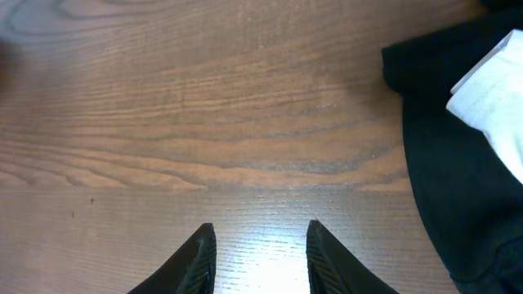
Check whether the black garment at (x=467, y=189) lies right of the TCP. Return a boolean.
true
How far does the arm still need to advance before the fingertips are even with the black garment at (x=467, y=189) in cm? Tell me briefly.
8 centimetres forward.
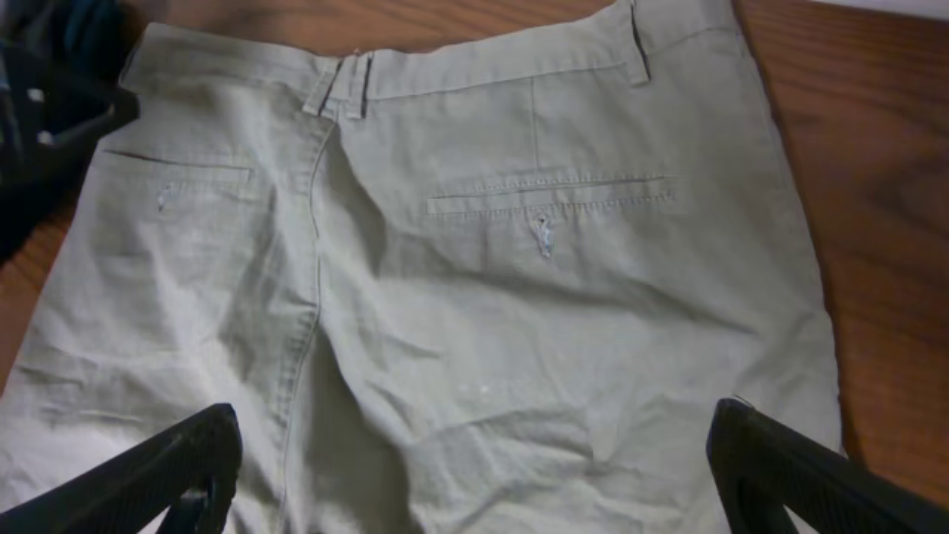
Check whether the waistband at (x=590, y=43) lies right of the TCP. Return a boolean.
true
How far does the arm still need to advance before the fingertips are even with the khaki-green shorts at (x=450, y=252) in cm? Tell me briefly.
19 centimetres forward.
